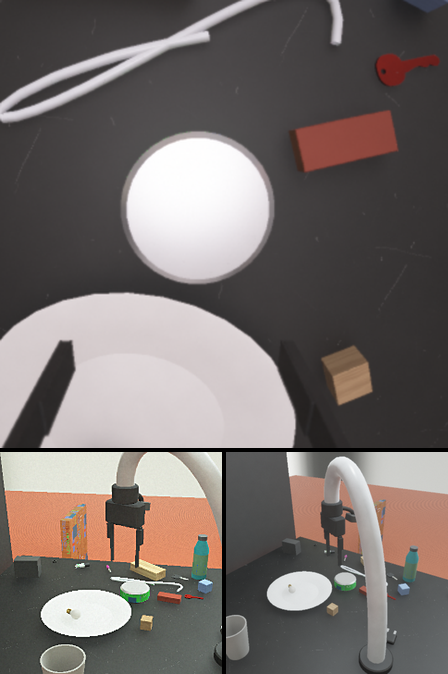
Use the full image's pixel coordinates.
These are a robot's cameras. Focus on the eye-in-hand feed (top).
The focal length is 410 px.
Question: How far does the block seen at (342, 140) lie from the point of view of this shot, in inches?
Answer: approximately 9 inches

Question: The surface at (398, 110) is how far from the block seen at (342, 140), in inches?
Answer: approximately 2 inches

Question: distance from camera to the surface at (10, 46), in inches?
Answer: approximately 9 inches

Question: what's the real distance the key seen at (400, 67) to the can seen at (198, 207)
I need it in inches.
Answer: approximately 7 inches

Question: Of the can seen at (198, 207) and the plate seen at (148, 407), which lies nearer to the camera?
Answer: the can

